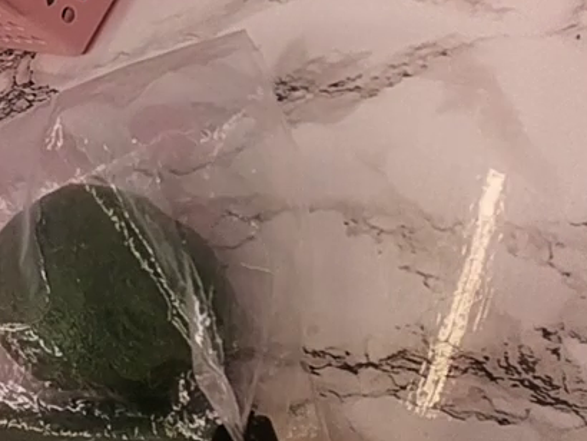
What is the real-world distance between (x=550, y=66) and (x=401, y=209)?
70mm

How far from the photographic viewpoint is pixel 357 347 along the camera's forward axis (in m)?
0.14

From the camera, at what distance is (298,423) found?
0.14m

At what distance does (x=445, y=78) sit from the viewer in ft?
0.51

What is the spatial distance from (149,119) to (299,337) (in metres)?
0.10

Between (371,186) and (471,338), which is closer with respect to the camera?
(471,338)

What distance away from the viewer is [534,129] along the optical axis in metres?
0.14

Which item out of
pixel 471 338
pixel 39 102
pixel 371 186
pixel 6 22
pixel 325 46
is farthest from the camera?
pixel 39 102

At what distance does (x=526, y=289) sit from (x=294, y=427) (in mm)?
78

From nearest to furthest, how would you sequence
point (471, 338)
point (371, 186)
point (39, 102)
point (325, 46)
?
1. point (471, 338)
2. point (371, 186)
3. point (325, 46)
4. point (39, 102)

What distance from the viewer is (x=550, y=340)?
123mm

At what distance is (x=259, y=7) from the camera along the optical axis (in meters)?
0.20

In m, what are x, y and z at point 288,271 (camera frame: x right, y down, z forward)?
(-0.001, 0.016, 0.154)

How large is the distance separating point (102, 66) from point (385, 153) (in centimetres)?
15.2

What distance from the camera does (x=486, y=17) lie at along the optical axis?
15.6 cm

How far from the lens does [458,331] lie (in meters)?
0.13

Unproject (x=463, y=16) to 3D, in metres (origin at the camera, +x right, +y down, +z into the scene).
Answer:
(0.062, -0.071, 0.160)

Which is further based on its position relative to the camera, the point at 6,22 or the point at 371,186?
the point at 6,22

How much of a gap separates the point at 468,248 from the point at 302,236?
53mm

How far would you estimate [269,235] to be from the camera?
157mm

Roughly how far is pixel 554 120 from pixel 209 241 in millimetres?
117

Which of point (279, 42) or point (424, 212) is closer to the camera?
point (424, 212)

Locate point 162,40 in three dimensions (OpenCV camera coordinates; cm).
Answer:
(-6.0, -8.4, 21.3)
